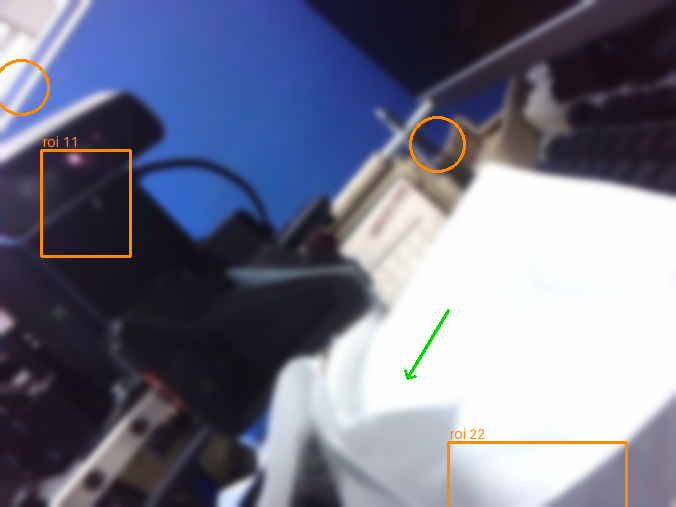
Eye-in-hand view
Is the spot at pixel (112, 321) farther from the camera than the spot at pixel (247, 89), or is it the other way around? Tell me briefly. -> It's the spot at pixel (247, 89).
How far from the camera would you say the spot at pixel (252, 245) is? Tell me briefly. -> Somewhere near 19.0 cm.
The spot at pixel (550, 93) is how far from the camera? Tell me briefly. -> The spot at pixel (550, 93) sits about 41.1 cm away.
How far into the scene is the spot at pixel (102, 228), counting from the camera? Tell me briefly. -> The spot at pixel (102, 228) sits about 17.8 cm away.
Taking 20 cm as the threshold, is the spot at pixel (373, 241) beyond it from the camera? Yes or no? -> Yes
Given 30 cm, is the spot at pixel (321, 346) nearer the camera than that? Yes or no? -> Yes
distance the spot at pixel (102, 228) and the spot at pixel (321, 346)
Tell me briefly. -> approx 9.3 cm
